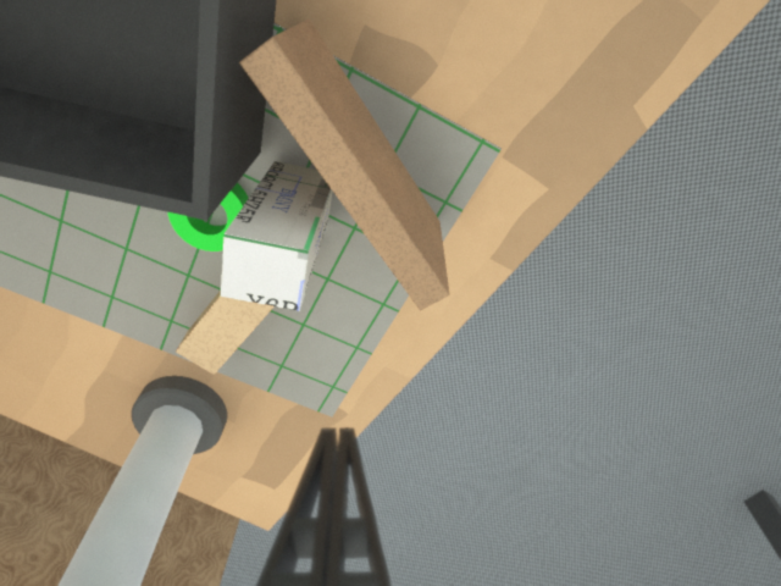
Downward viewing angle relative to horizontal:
59°
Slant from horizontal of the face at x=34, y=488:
90°
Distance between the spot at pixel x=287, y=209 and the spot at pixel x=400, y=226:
80 mm
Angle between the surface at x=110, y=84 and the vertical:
90°
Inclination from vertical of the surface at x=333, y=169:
90°
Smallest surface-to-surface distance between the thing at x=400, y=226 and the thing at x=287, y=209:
27 mm
